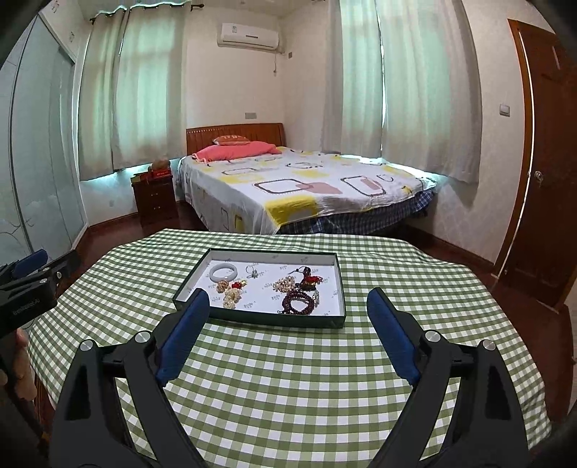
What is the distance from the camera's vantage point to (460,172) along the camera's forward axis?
121.2 cm

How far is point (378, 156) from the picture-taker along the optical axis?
184.3 centimetres

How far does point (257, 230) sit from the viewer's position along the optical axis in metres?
0.816

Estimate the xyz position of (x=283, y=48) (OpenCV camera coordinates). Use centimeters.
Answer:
(-6.9, -267.1, 240.2)

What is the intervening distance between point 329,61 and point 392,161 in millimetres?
1276

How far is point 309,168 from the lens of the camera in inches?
58.43

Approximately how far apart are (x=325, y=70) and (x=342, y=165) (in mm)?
1200

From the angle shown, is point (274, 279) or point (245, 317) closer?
point (245, 317)

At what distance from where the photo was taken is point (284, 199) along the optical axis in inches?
32.71

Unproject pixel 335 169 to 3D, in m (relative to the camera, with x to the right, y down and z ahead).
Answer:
(0.328, -0.442, 1.499)

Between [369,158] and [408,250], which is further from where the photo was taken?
[369,158]

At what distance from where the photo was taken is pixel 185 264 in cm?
55.3

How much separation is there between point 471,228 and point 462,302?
136.1 centimetres

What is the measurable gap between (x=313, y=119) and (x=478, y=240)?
2.182 m

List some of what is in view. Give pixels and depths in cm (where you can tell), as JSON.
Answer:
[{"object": "dark red bead bracelet", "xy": [299, 302]}, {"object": "white bangle", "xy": [224, 273]}, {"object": "wooden door", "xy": [549, 162]}, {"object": "shallow dark green tray", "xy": [259, 318], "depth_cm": 37.1}]

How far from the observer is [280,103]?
2817 mm

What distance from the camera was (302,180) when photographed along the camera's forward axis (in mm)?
1129

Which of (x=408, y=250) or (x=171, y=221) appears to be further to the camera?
(x=171, y=221)
